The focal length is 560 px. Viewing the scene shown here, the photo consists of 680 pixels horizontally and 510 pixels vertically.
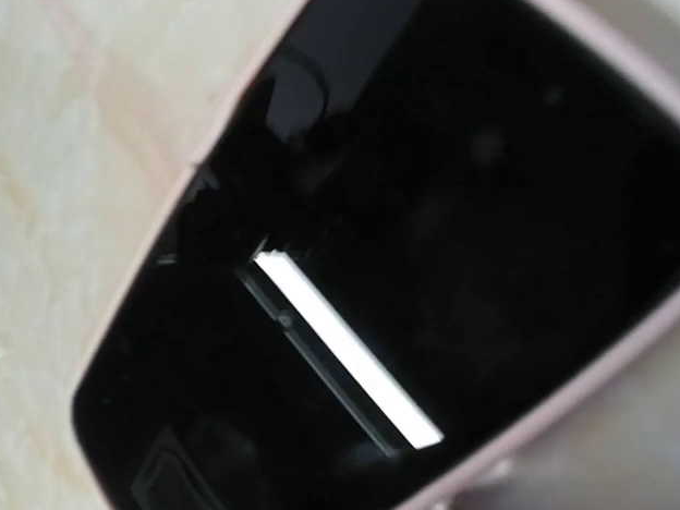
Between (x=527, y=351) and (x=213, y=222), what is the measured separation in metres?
0.06

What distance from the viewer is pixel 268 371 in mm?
96

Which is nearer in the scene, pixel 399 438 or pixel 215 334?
pixel 399 438

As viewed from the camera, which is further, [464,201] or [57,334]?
[57,334]

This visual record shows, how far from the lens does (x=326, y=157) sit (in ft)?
0.30

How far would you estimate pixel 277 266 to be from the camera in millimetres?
96

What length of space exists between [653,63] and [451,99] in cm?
3.0

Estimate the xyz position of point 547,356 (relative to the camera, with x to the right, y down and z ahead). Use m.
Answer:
(0.028, 0.014, 0.072)

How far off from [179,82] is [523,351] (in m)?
0.10

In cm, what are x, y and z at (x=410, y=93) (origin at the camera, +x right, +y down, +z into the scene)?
(1.1, -2.5, 8.3)

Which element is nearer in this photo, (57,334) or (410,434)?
(410,434)

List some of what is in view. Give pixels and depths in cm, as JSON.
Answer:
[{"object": "black glossy phone", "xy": [429, 214], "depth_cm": 8.1}]

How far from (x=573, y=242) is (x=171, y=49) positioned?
100mm

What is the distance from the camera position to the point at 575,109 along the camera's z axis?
71 millimetres

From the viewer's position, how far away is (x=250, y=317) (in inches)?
3.90

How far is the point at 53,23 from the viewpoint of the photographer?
15.5cm

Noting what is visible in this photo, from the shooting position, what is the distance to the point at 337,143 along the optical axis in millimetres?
90

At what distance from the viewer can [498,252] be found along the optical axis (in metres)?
0.08
